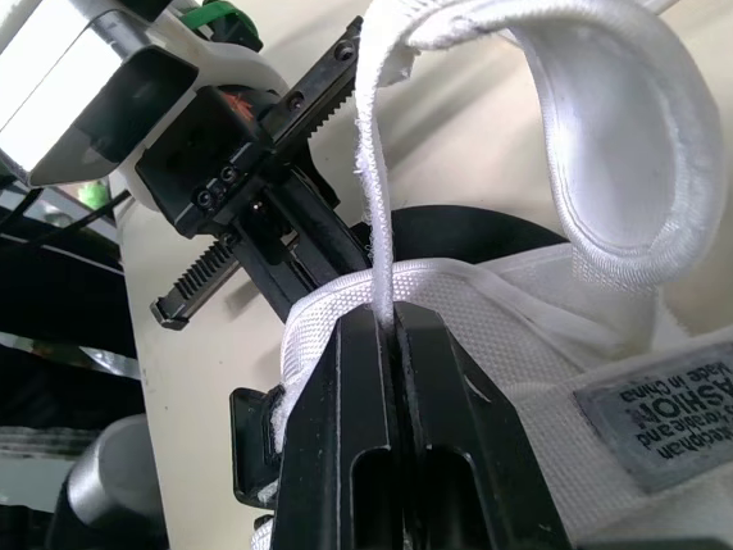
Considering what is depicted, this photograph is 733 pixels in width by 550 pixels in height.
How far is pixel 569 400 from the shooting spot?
0.091 metres

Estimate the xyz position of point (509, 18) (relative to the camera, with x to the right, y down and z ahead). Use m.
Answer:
(0.018, -0.033, 0.065)

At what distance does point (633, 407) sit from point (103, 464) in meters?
0.357

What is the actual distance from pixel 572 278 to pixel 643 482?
0.162ft

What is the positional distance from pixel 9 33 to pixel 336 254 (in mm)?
91

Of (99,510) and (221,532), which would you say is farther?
(99,510)

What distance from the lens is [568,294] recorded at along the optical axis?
0.378ft

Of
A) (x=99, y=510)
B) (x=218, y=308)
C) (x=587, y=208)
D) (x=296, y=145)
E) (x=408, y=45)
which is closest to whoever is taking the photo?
(x=408, y=45)

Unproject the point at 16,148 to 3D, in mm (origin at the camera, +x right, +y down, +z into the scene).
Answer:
(-68, -24, 94)

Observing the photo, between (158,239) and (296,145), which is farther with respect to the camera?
(158,239)

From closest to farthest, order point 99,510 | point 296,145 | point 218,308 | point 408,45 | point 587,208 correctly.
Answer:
point 408,45 → point 587,208 → point 296,145 → point 218,308 → point 99,510

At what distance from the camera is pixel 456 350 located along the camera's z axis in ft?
0.262

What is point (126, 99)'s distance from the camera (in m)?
0.103

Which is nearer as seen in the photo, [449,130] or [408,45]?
[408,45]

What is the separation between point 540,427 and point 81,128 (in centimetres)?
10.3

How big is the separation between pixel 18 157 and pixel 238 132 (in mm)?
60

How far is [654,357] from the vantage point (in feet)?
0.313

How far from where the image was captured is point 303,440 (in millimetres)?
64

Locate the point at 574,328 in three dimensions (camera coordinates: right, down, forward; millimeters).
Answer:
(45, 12, 110)

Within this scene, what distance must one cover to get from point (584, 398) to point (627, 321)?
0.034 meters

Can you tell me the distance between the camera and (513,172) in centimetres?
17.1

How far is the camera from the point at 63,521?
335 millimetres

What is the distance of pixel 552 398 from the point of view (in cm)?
9.2
